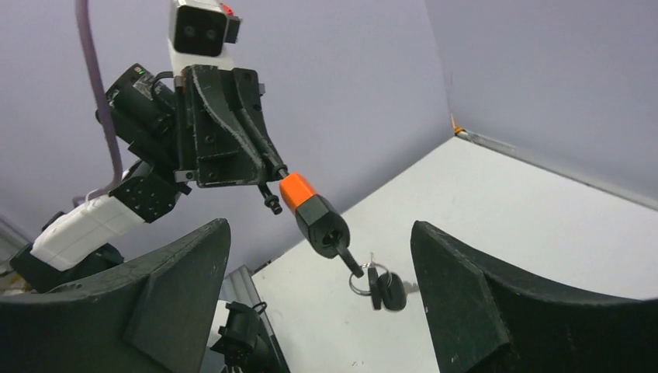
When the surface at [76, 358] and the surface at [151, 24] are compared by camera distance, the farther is the surface at [151, 24].
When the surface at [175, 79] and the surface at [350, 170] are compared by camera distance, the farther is the surface at [350, 170].
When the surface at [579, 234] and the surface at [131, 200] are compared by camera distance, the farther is the surface at [579, 234].
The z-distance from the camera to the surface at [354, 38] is 79cm.
